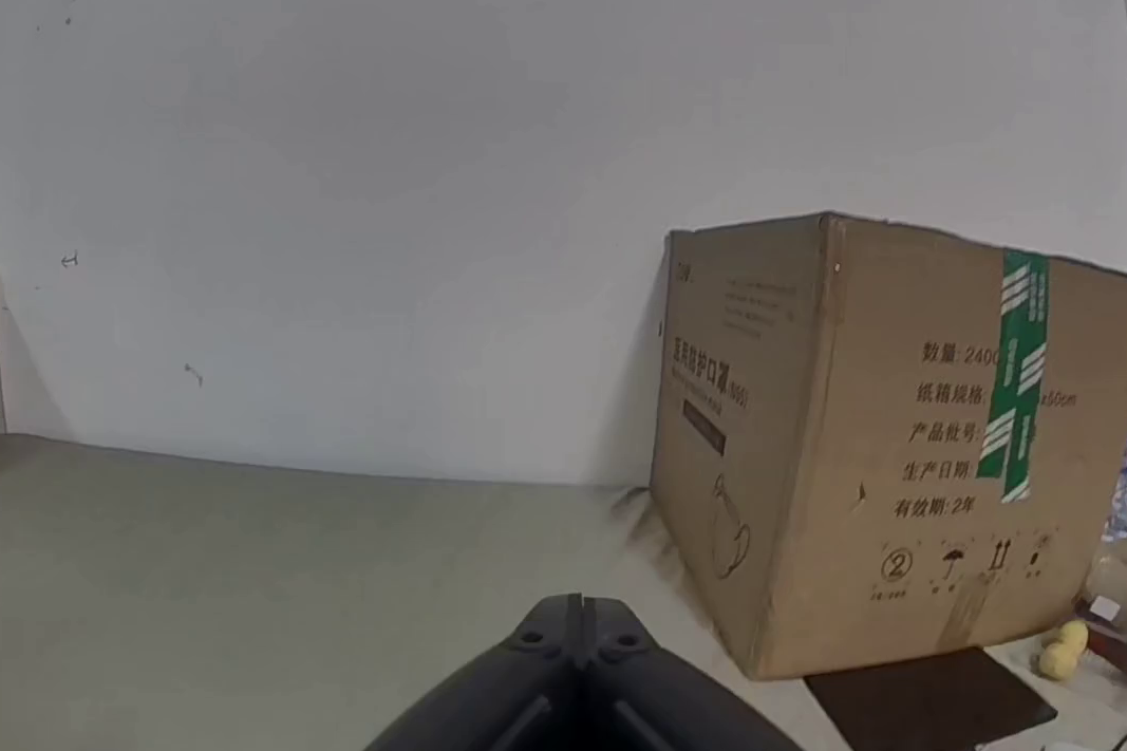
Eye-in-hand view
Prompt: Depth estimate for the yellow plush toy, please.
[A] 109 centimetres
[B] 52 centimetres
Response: B

